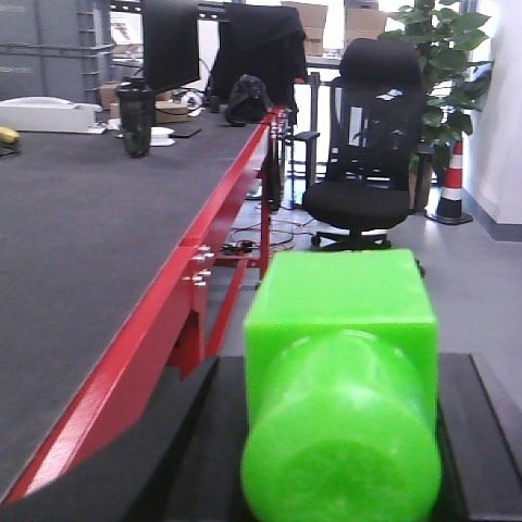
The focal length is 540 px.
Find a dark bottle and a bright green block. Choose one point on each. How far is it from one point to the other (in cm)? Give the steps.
Dark bottle: at (135, 95), depth ≈ 136.9 cm
Bright green block: at (340, 325), depth ≈ 9.0 cm
Difference in the image plane ≈ 63.2 cm
Depth difference = 136.9 - 9.0 = 127.9 cm
Total distance = √(difference in the image plane² + depth difference²) = √(63.2² + 127.9²) = 142.7 cm
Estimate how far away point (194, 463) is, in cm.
8.9
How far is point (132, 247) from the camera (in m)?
0.921
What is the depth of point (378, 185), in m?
2.645
